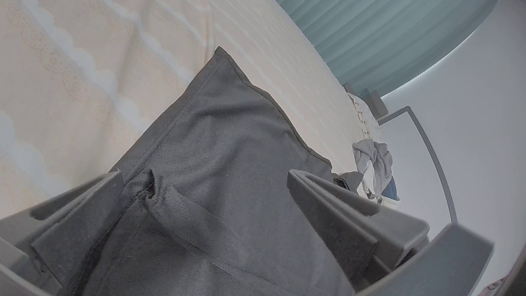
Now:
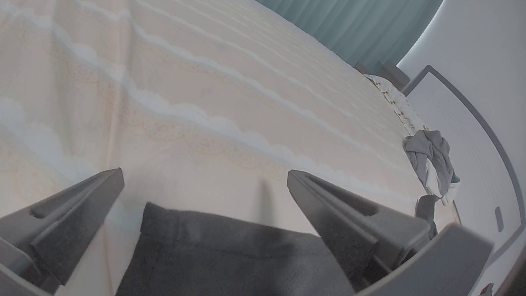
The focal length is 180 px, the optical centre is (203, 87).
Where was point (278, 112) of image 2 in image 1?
[262, 57]
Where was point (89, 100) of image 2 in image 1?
[194, 16]
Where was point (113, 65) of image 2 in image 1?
[200, 8]
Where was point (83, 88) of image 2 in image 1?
[191, 11]
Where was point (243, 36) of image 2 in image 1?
[255, 20]
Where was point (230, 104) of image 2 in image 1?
[242, 42]
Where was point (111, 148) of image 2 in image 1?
[203, 32]
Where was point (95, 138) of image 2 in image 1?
[198, 27]
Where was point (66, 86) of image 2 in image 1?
[186, 7]
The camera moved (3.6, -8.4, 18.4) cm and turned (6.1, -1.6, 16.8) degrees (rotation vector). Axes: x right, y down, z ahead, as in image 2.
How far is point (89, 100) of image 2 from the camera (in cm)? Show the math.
Same point in image 1: (194, 16)
Lens distortion: too large to triangulate
Estimated depth: about 9.9 cm
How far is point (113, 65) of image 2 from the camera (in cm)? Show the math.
Same point in image 1: (200, 8)
Lens distortion: too large to triangulate
Estimated depth: about 12.7 cm
